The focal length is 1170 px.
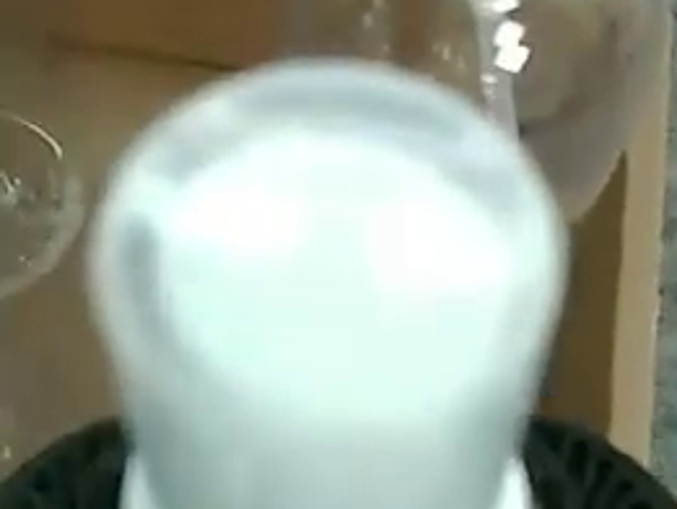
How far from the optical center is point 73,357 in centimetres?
19.0

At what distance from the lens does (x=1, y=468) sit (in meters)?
0.184

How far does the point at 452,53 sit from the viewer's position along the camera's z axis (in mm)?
112

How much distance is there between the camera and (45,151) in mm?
203

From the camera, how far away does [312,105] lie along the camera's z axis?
111mm

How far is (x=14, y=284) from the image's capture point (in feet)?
0.638

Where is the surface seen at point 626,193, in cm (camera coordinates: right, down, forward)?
(4.0, -0.8, 16.0)

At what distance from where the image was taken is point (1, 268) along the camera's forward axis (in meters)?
0.195

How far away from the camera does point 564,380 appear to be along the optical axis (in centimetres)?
17.8

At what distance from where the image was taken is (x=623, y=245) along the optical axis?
0.156 m
